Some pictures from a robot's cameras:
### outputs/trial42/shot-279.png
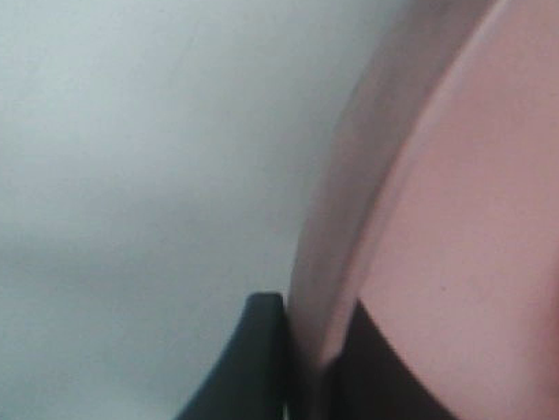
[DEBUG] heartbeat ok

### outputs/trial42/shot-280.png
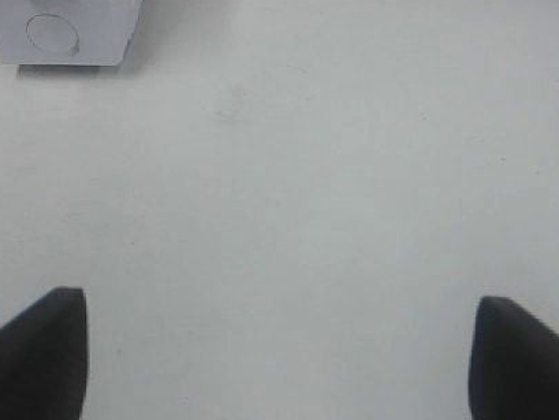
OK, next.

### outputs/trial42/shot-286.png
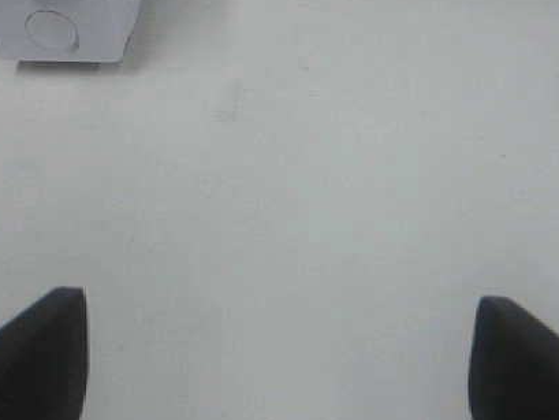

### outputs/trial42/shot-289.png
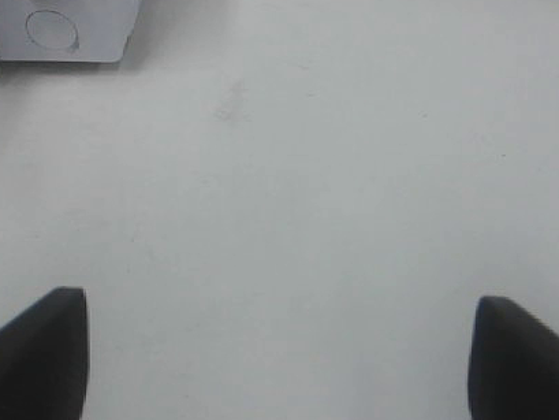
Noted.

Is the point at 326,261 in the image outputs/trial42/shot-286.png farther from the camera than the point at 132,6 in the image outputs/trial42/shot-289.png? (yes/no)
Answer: no
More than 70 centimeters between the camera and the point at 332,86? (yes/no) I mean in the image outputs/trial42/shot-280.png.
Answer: no
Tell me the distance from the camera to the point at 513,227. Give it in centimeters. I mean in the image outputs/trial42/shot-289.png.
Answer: 43.3 centimeters
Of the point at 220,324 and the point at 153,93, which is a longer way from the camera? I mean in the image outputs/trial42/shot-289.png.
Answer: the point at 153,93
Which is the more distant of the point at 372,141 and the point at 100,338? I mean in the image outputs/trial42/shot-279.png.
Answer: the point at 100,338
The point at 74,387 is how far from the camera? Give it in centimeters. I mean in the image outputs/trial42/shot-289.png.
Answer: 11.3 centimeters
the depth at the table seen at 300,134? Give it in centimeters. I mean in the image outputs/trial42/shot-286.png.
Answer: 48.5 centimeters
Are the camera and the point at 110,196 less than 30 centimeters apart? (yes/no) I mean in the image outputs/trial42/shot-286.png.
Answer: no
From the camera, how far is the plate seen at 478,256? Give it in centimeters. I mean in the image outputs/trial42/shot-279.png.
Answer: 13.1 centimeters
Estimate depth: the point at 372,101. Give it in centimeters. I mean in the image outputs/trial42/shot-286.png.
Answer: 50.7 centimeters
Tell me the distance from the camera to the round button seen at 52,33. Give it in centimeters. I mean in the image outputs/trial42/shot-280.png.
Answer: 49.1 centimeters
